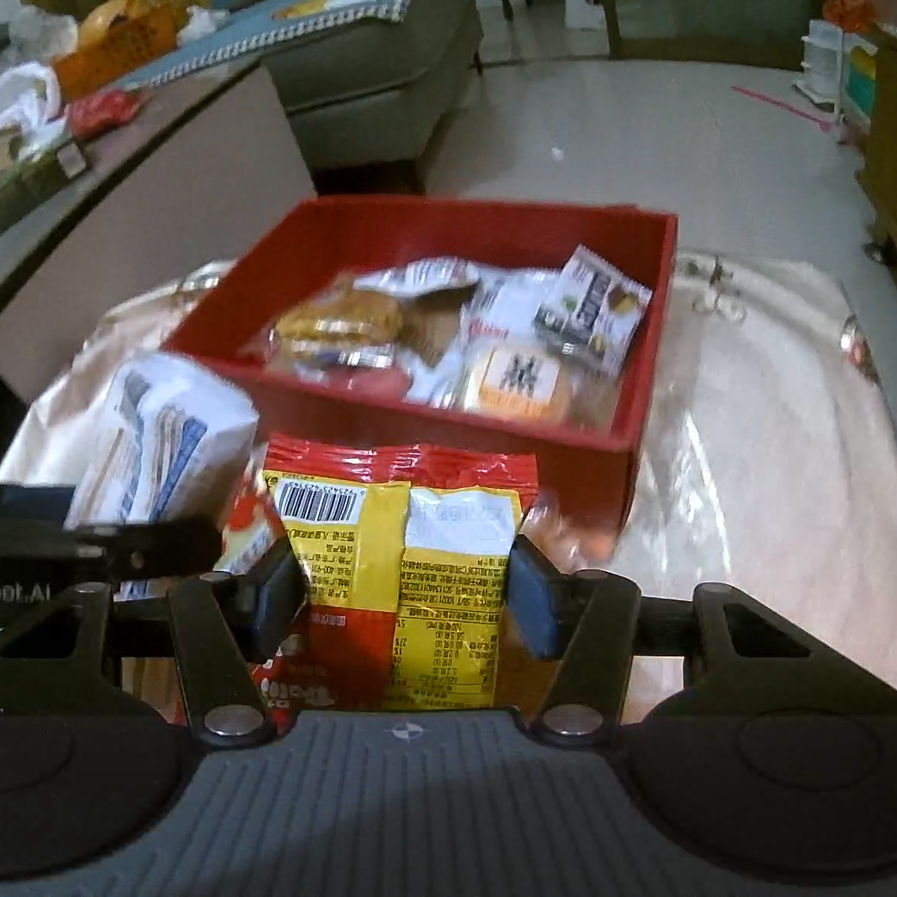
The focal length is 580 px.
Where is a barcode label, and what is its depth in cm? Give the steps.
Position in the image: (299, 499)
Edges: (274, 499), (361, 505)
Apparent size = √((361 - 274)² + (505 - 499)²) = 87 px
Physical size ≈ 2.1 cm
Depth = focal length × physical size / apparent size = 580 × 2.1 / 87 = 14.0 cm
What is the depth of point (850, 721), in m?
0.045
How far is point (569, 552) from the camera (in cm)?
27.0
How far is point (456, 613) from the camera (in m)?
0.123
